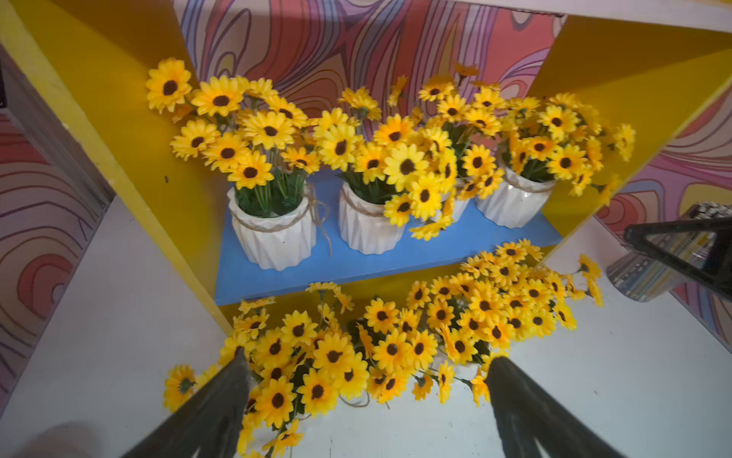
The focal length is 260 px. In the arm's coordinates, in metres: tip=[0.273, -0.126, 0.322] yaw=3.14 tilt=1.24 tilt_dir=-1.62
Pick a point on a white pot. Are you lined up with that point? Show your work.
White pot: pixel (370, 234)
Spot straight below the gripper: (333, 452)
Gap right in the image ≈ 0.021 m
Gap up in the image ≈ 0.174 m
Image right, in the arm's axes = (cos(yaw), sin(yaw)) = (cos(3.14), sin(3.14)) = (-1.000, 0.002)
Image up, in the arm's axes = (-sin(yaw), cos(yaw)) = (-0.002, -1.000)
Move = gap right × image right + gap up × image up = 0.021 × (-1.000, 0.002) + 0.174 × (-0.002, -1.000) = (-0.021, -0.174) m
Target = tip + move = (0.273, -0.126) + (-0.021, -0.174) = (0.252, -0.300) m
Length of the move = √((-0.021)² + (-0.174)²) = 0.175 m
Lined up (within 0.02 m)? 0.175 ≥ 0.02, so no
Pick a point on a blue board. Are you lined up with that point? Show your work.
Blue board: pixel (474, 234)
Spot straight below the gripper: (333, 452)
Gap right in the image ≈ 0.182 m
Gap up in the image ≈ 0.222 m
Image right, in the arm's axes = (cos(yaw), sin(yaw)) = (cos(3.14), sin(3.14)) = (-1.000, 0.002)
Image up, in the arm's axes = (-sin(yaw), cos(yaw)) = (-0.002, -1.000)
Move = gap right × image right + gap up × image up = 0.182 × (-1.000, 0.002) + 0.222 × (-0.002, -1.000) = (-0.182, -0.222) m
Target = tip + move = (0.273, -0.126) + (-0.182, -0.222) = (0.091, -0.348) m
Length of the move = √((-0.182)² + (-0.222)²) = 0.287 m
Lined up (within 0.02 m)? 0.287 ≥ 0.02, so no
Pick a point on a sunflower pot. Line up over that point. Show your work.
Sunflower pot: pixel (519, 197)
Spot straight below the gripper: (333, 452)
Gap right in the image ≈ 0.230 m
Gap up in the image ≈ 0.242 m
Image right, in the arm's axes = (cos(yaw), sin(yaw)) = (cos(3.14), sin(3.14)) = (-1.000, 0.002)
Image up, in the arm's axes = (-sin(yaw), cos(yaw)) = (-0.002, -1.000)
Move = gap right × image right + gap up × image up = 0.230 × (-1.000, 0.002) + 0.242 × (-0.002, -1.000) = (-0.230, -0.242) m
Target = tip + move = (0.273, -0.126) + (-0.230, -0.242) = (0.043, -0.368) m
Length of the move = √((-0.230)² + (-0.242)²) = 0.334 m
Lined up before moving (within 0.02 m)? 0.334 ≥ 0.02, so no
